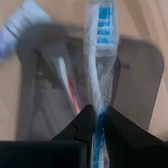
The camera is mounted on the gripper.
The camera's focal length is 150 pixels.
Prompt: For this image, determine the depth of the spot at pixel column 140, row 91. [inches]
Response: 9.3 inches

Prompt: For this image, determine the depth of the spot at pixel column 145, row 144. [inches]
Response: 2.2 inches

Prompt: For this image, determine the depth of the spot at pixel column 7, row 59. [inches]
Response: 7.7 inches

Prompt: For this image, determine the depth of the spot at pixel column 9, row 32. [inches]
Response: 7.0 inches

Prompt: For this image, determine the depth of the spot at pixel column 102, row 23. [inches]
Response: 3.9 inches

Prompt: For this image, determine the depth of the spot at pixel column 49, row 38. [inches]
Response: 7.8 inches

